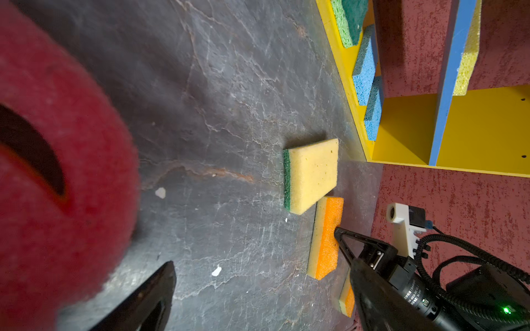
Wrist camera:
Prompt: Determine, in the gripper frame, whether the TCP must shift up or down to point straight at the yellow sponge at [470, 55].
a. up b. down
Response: a. up

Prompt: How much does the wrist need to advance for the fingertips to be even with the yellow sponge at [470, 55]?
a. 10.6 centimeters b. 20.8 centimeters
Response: b. 20.8 centimeters

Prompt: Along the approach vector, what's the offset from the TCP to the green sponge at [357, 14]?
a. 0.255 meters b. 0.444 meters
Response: a. 0.255 meters

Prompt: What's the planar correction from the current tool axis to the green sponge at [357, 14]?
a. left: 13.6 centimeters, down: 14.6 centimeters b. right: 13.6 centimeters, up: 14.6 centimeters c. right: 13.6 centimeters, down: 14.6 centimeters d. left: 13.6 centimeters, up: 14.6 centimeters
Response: b. right: 13.6 centimeters, up: 14.6 centimeters

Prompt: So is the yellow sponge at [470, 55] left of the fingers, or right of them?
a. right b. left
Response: a. right

